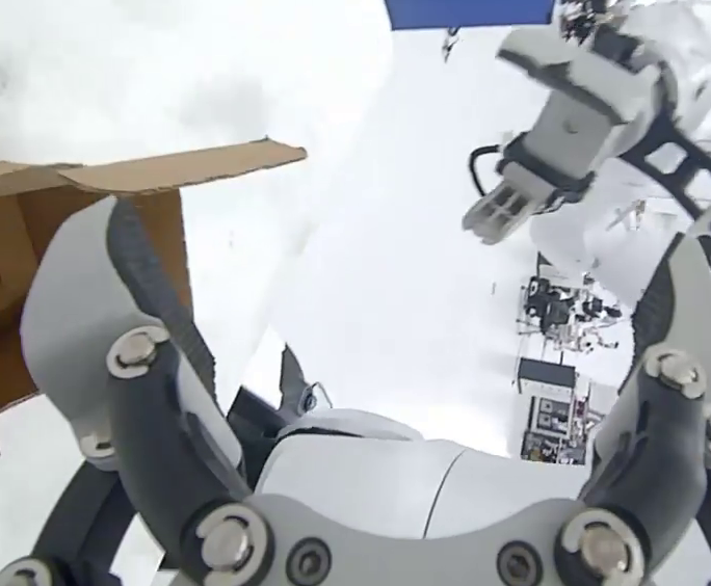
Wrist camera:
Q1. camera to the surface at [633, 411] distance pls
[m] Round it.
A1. approx. 0.08 meters

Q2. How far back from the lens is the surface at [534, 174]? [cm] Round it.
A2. approx. 25 centimeters

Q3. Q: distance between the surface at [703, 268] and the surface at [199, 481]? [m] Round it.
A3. approx. 0.10 meters

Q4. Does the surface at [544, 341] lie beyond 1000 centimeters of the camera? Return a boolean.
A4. false

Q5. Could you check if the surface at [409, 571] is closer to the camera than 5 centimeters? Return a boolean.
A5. false

